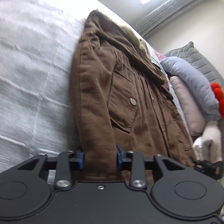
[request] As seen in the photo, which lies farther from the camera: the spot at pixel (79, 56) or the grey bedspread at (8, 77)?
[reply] The more distant is the spot at pixel (79, 56).
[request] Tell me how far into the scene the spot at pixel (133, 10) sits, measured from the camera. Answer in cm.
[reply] I'd estimate 192.6 cm.
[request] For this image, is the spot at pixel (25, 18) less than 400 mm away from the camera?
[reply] Yes
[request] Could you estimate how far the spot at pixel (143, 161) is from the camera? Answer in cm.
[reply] Estimated at 8.7 cm.
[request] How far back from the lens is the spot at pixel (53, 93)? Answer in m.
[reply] About 0.172 m.
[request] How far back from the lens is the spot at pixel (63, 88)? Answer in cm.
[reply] Around 18.9 cm.
